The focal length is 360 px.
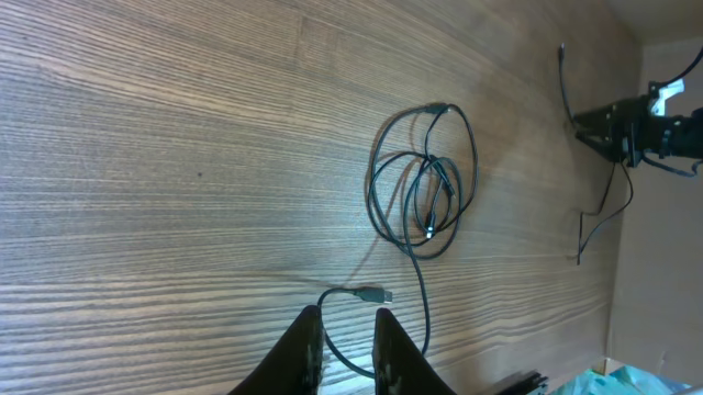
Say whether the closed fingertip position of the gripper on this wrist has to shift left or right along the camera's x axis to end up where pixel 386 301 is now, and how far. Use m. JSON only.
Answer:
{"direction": "right", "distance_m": 0.037}

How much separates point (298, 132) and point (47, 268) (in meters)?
0.196

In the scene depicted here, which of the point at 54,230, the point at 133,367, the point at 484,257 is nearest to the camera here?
the point at 54,230

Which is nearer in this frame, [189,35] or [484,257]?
[189,35]

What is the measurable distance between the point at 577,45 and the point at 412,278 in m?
0.546

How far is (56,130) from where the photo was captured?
21.1 centimetres

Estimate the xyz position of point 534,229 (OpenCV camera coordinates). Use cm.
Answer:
(30.6, 5.2, 59.7)

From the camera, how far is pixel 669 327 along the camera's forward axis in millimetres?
809

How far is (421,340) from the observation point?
0.440 metres

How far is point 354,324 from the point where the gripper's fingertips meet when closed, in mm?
291

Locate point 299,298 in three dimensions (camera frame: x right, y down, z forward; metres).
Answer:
(-0.049, 0.092, 0.326)

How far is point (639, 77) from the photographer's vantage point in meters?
0.869

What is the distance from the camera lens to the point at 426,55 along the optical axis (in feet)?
1.315

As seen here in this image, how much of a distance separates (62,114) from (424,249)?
35.6cm

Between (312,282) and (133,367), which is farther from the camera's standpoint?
(312,282)

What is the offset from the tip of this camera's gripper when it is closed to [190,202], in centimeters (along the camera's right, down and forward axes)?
(-11.8, -3.1, 16.6)

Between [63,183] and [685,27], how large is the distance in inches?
44.52

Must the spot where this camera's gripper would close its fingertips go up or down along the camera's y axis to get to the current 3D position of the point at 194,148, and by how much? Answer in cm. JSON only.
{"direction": "up", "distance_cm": 7.0}

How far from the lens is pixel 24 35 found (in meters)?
0.200

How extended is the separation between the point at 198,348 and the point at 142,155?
0.151m

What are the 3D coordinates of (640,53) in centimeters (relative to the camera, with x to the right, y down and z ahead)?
(70.3, -35.5, 85.9)

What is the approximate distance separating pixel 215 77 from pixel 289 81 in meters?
0.061

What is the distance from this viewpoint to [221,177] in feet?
0.895

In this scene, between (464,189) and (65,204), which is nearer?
(65,204)

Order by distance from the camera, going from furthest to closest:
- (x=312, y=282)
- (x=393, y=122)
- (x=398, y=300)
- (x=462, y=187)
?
(x=462, y=187), (x=398, y=300), (x=393, y=122), (x=312, y=282)

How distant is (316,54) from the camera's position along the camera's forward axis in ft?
1.033

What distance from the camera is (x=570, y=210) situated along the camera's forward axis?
68.2cm
